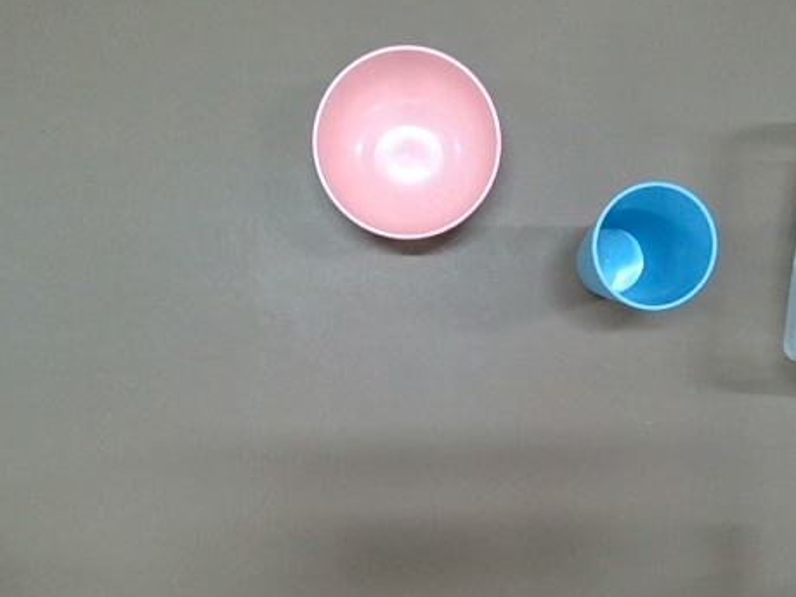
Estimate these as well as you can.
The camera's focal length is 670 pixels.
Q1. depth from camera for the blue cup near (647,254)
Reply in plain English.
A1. The distance from the camera to the blue cup near (647,254) is 53.1 centimeters.

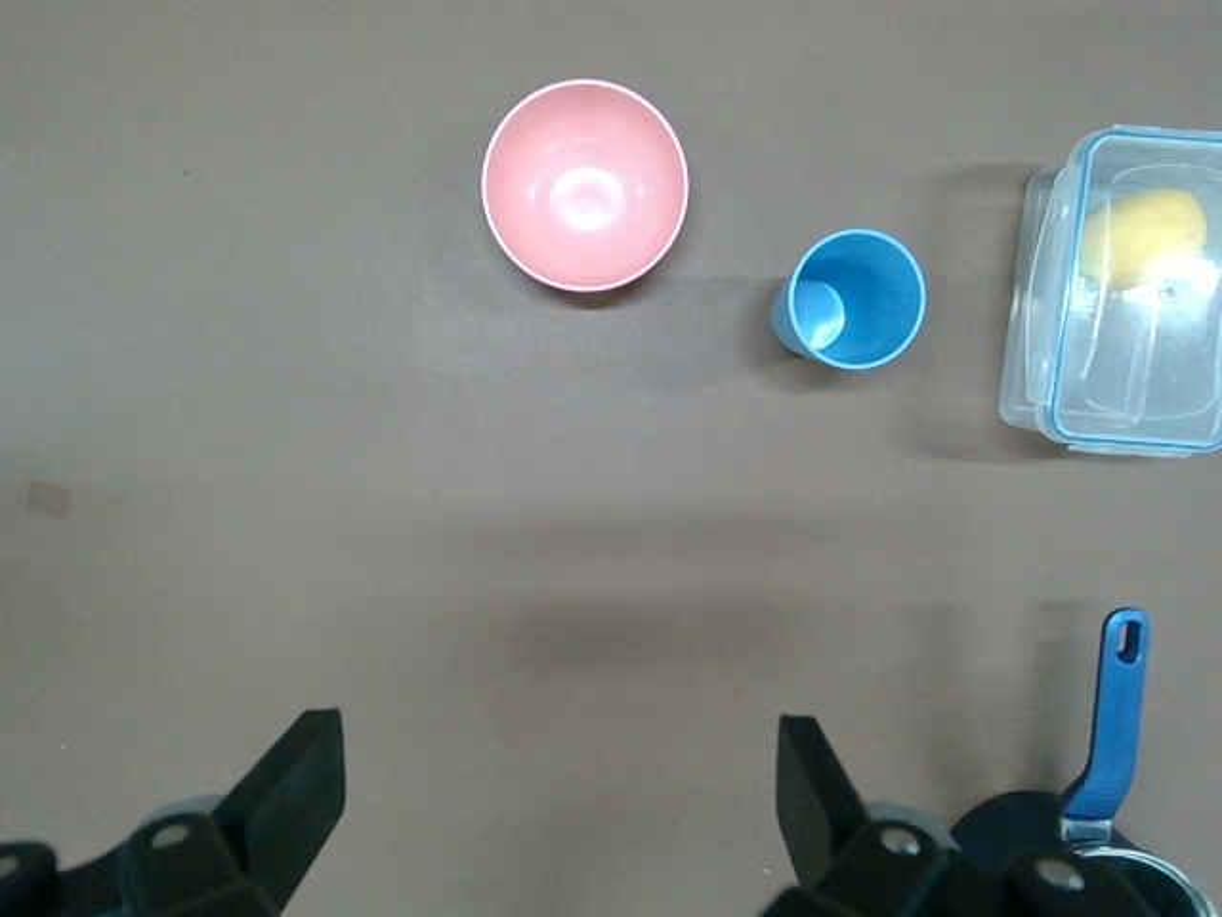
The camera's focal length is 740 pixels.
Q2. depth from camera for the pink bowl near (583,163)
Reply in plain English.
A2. The distance from the camera to the pink bowl near (583,163) is 51.7 centimeters.

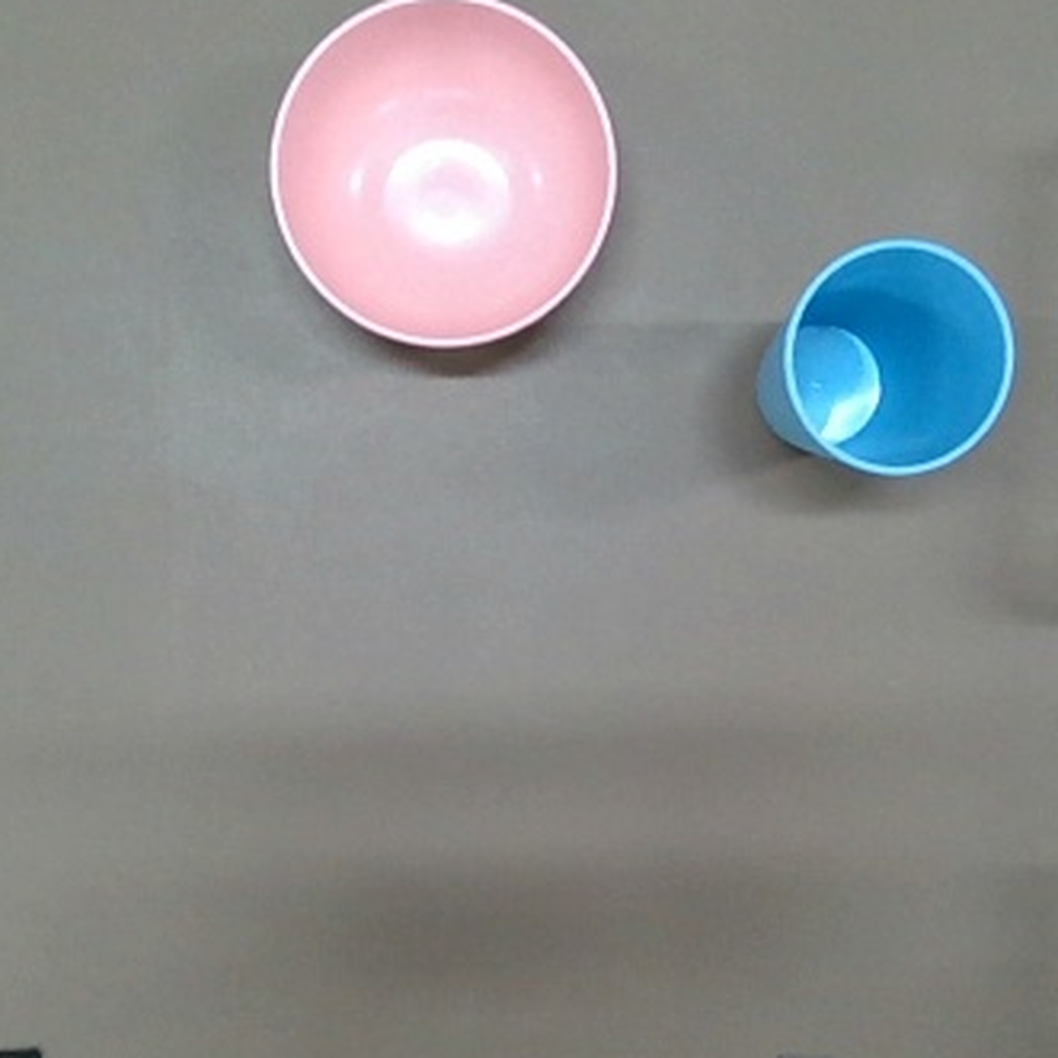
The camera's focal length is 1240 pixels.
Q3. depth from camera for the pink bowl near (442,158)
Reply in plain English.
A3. The distance from the camera to the pink bowl near (442,158) is 52.0 centimeters.

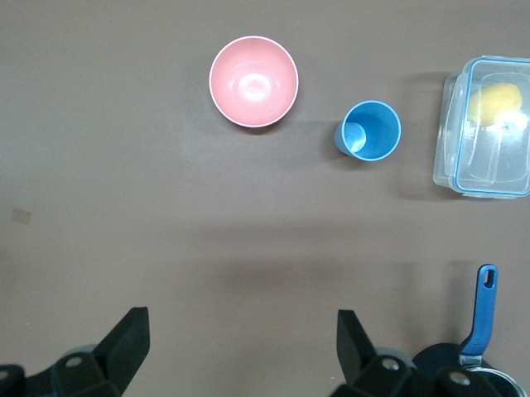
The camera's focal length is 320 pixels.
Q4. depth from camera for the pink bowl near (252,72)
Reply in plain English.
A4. The distance from the camera to the pink bowl near (252,72) is 51.9 centimeters.

